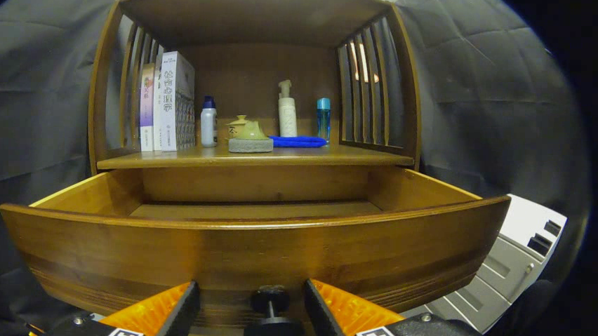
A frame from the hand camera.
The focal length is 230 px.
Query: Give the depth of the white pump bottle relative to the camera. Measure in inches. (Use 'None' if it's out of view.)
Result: 22.6
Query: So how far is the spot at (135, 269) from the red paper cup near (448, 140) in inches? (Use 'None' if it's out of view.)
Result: None
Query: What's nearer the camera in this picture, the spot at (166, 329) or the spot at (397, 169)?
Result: spot at (166, 329)
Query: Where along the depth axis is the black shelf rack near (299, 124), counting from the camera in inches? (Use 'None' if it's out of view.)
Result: None
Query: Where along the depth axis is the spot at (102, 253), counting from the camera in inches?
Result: 4.2
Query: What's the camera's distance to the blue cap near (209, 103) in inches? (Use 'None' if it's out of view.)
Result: 19.4
